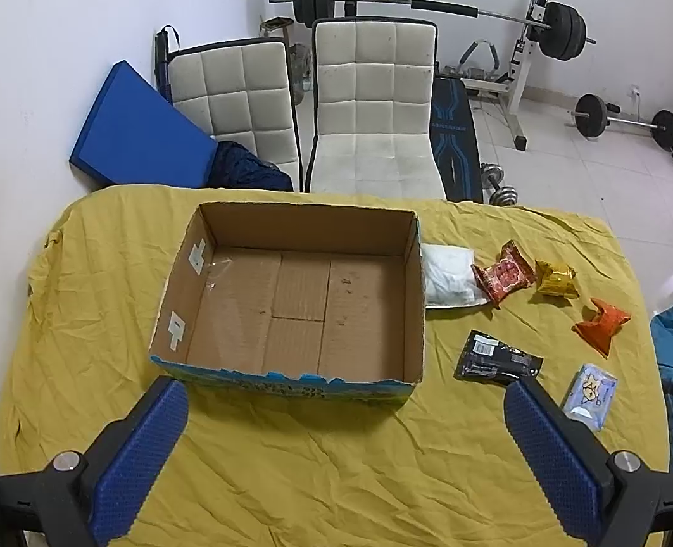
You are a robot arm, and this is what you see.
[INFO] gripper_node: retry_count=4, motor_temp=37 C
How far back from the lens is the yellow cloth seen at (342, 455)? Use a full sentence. The scene depth at the yellow cloth seen at (342, 455) is 0.477 m.
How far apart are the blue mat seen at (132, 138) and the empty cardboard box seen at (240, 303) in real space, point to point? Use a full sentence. A string stretched from the blue mat seen at (132, 138) to the empty cardboard box seen at (240, 303) would measure 0.552 m.
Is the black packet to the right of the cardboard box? Yes, it is.
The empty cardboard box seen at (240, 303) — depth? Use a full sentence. Looking through the camera, the empty cardboard box seen at (240, 303) is about 0.601 m away.
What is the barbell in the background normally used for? It is normally used for lifting weights as exercise.
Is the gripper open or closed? The gripper is open.
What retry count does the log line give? 4 retries
